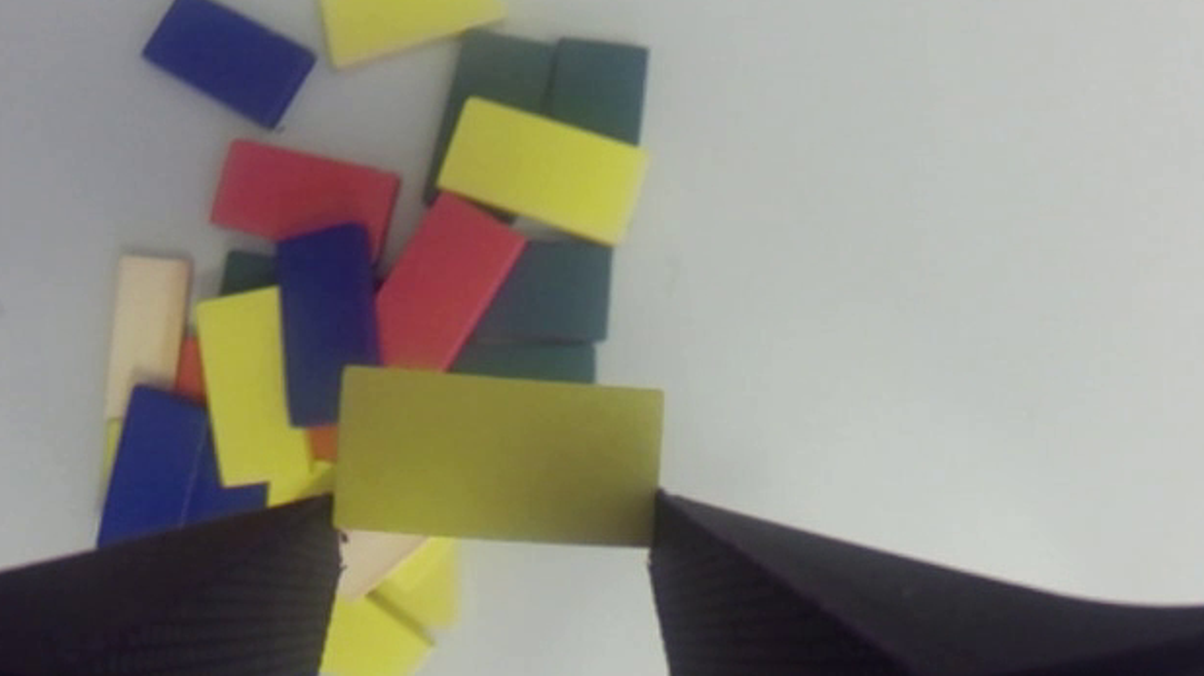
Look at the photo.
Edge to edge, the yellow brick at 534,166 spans 2.1 centimeters.
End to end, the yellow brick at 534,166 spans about 4.2 centimeters.
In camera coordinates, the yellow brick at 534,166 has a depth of 19.0 centimeters.
